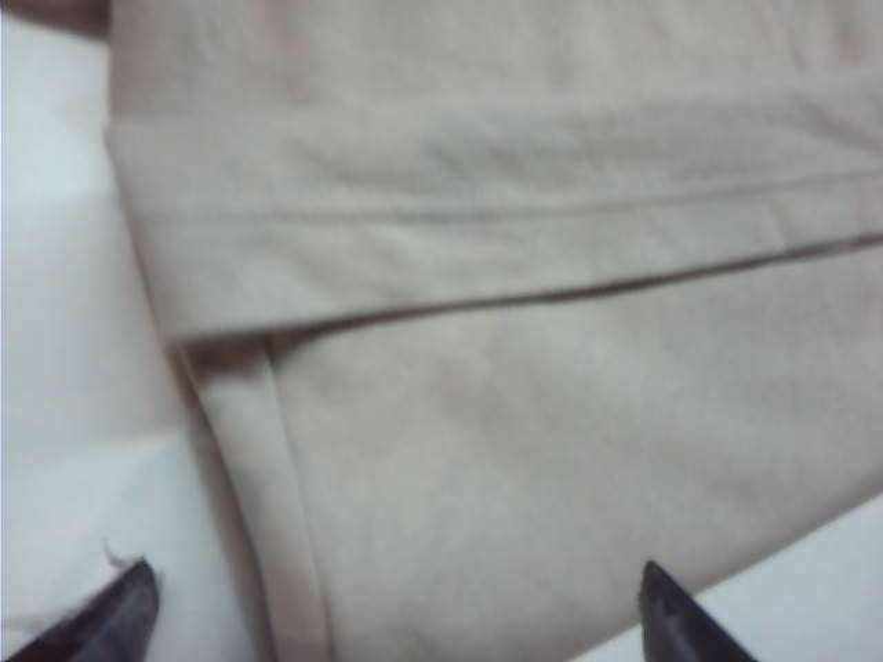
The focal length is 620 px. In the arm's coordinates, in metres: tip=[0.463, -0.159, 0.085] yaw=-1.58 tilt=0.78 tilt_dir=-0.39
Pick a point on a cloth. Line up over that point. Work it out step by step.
Cloth: at (552, 415)
Where the gripper would land: (338, 545)
Gap right in the image ≈ 0.051 m
Gap up in the image ≈ 0.030 m
Image right, in the arm's axes = (cos(yaw), sin(yaw)) = (cos(-1.58), sin(-1.58)) = (-0.009, -1.000)
Image up, in the arm's axes = (-sin(yaw), cos(yaw)) = (1.000, -0.009)
Move = gap right × image right + gap up × image up = 0.051 × (-0.009, -1.000) + 0.030 × (1.000, -0.009) = (0.030, -0.051) m
New position = tip + move = (0.463, -0.159) + (0.030, -0.051) = (0.493, -0.210) m
Distance to move = √(0.030² + (-0.051)²) = 0.059 m
Lined up already (within 0.02 m)? 0.059 ≥ 0.02, so no
